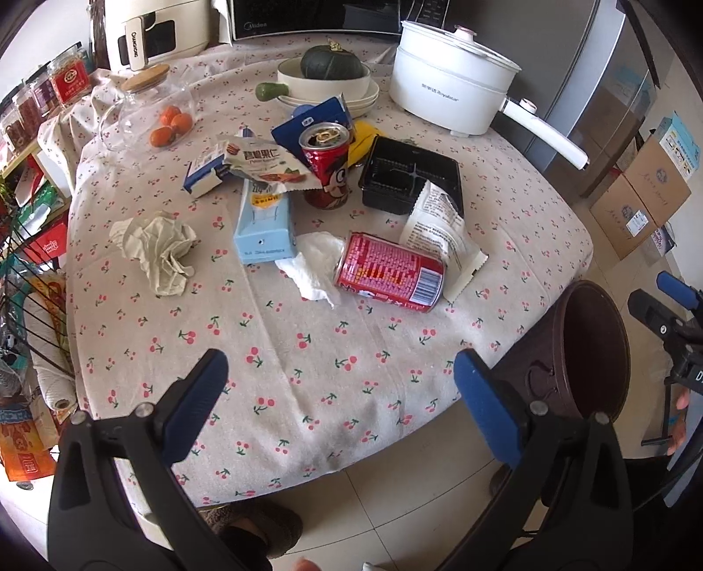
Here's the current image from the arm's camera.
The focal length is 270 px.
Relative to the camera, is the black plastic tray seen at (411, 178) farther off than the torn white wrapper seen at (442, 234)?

Yes

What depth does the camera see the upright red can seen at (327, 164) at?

~9.2 inches

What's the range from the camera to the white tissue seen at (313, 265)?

~9.1 inches

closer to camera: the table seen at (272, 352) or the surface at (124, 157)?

The table seen at (272, 352)

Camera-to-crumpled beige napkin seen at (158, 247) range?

~8.2 inches

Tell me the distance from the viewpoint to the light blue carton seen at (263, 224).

~8.3 inches

